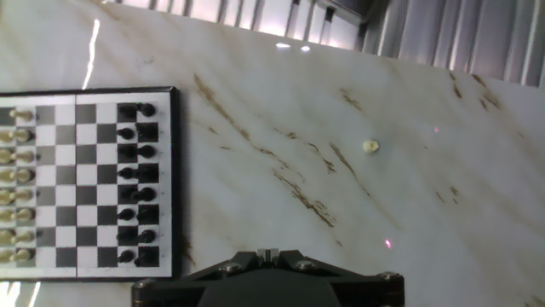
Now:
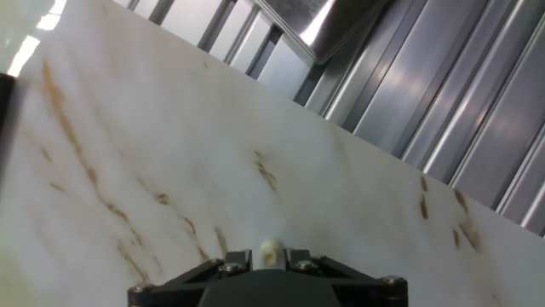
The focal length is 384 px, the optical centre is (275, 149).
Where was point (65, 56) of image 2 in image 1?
[206, 67]
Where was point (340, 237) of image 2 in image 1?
[410, 126]
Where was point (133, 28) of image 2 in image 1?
[242, 37]
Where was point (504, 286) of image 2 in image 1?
[524, 125]
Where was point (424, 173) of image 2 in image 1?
[450, 70]
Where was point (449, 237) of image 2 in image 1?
[479, 104]
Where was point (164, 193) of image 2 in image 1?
[292, 132]
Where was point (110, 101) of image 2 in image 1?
[242, 86]
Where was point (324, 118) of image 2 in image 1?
[377, 55]
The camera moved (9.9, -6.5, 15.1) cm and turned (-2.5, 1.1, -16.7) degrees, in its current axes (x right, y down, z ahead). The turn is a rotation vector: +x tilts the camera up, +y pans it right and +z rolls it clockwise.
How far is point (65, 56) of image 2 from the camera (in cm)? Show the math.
In image 1: (206, 67)
Lens distortion: small
Corrected for the turn = (206, 67) rotated by (2.5, -1.1, 16.7) degrees = (227, 31)
Disparity in x = 227 − 65 = 162 px
Pixels from centre = 227 − 275 = -48 px
Depth = (focal length × move right − pixels from centre × move ahead) ÷ disparity = (384 × 9.9 − (-48) × 15.1) ÷ 162 = (3801.6 − (-724.8)) ÷ 162 = 4526.4 ÷ 162 = 27.9 cm
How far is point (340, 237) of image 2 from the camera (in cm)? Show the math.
In image 1: (410, 126)
Lens distortion: small
Corrected for the turn = (410, 126) rotated by (2.5, -1.1, 16.7) degrees = (405, 148)
Disparity in y = 148 − 237 = -89 px
Pixels from centre = 148 − 149 = -1 px
Depth = (focal length × move down − pixels from centre × move ahead) ÷ disparity = (384 × (-6.5) − (-1) × 15.1) ÷ (-89) = (-2496 − (-15.1)) ÷ (-89) = -2480.9 ÷ (-89) = 27.9 cm
